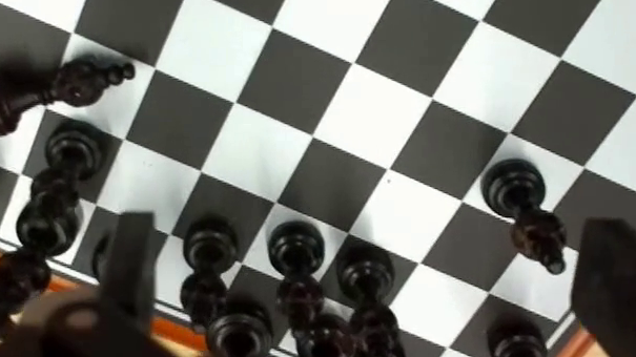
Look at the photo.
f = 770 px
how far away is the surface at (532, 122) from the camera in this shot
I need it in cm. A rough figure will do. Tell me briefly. It's roughly 36 centimetres from the lens.
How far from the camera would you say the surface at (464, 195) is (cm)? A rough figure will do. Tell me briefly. Close to 37 centimetres.
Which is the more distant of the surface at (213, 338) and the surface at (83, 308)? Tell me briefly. The surface at (213, 338) is deeper.
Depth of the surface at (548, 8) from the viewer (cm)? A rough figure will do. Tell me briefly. Roughly 33 centimetres from the viewpoint.
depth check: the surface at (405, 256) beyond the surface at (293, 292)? Yep
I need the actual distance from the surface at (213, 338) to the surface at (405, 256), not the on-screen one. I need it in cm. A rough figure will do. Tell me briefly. It comes to 10 centimetres.
